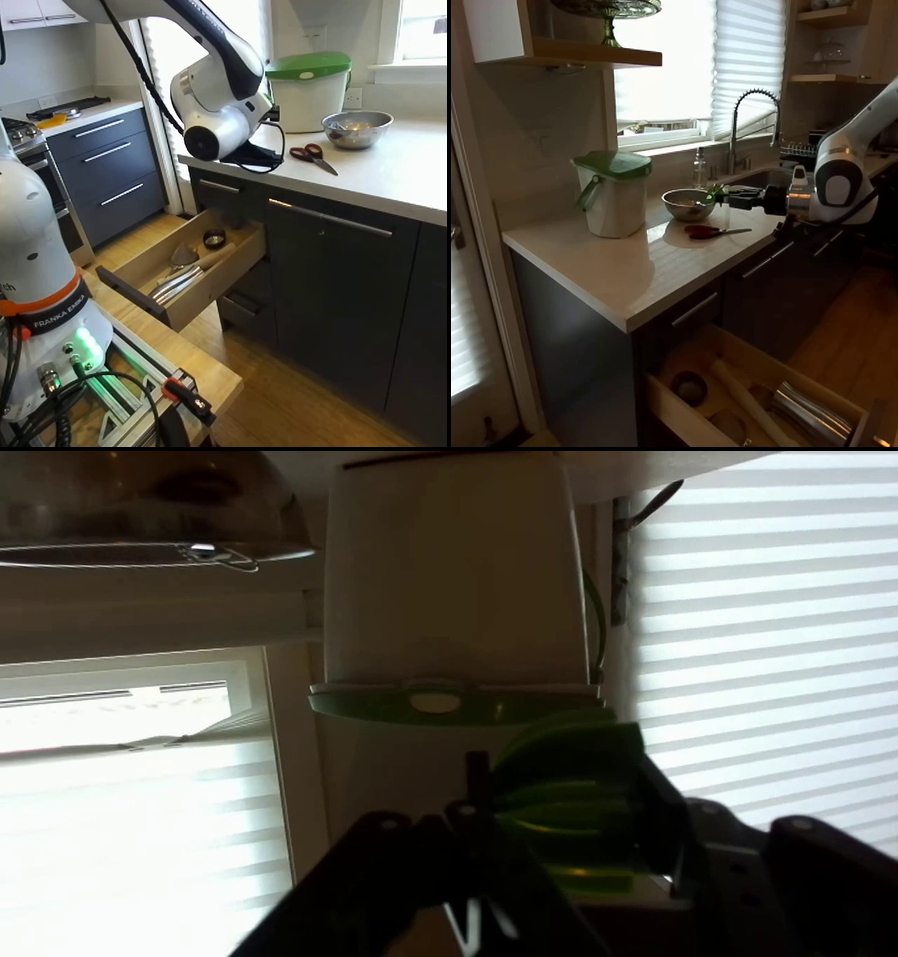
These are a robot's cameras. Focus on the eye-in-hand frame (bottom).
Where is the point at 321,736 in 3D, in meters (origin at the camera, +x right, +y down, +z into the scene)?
(-0.132, 0.030, 0.515)

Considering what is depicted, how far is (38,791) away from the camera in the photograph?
466mm

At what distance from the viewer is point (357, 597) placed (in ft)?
1.114

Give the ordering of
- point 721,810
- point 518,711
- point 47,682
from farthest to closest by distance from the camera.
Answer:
point 47,682 > point 518,711 > point 721,810

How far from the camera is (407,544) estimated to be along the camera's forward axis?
32.3 centimetres

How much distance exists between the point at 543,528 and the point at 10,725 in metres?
0.481

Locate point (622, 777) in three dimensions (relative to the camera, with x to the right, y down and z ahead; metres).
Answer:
(0.046, 0.020, 0.141)

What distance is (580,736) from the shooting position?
0.464 feet

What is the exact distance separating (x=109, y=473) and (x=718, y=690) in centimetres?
60.8

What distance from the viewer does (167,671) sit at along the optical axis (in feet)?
1.555

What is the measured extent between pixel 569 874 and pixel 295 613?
40.0 centimetres

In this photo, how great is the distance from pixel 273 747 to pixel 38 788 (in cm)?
20.5

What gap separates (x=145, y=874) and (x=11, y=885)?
0.362 ft

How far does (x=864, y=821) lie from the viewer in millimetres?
690

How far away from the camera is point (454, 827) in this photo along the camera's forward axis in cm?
11.3

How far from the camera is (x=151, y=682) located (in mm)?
473

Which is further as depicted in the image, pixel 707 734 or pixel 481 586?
pixel 707 734

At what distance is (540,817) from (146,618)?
434mm

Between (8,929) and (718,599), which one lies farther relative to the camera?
(718,599)

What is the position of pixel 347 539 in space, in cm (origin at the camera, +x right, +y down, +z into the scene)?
(-6.9, -10.9, 33.8)

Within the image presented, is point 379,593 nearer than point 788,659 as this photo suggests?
Yes

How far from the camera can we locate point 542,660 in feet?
1.053

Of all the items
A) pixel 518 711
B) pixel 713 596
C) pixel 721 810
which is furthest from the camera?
pixel 713 596
